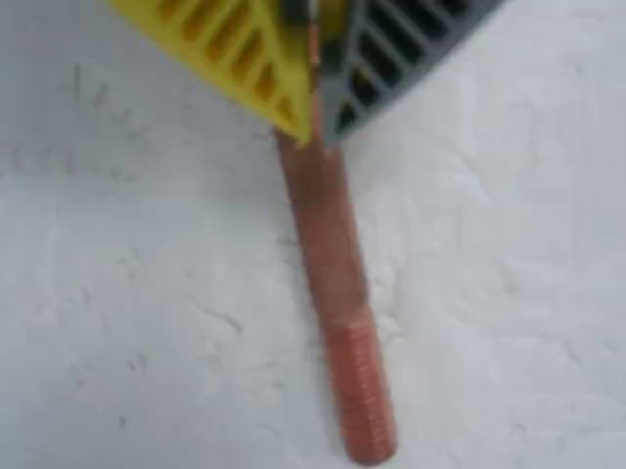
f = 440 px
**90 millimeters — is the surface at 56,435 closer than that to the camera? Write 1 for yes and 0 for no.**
0

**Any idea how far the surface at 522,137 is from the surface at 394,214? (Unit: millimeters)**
45 millimeters

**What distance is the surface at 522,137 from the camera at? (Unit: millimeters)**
136 millimeters

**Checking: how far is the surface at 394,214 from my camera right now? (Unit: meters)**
0.140 meters

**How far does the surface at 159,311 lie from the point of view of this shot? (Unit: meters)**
0.144 meters

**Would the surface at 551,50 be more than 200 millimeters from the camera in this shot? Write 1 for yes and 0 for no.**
0

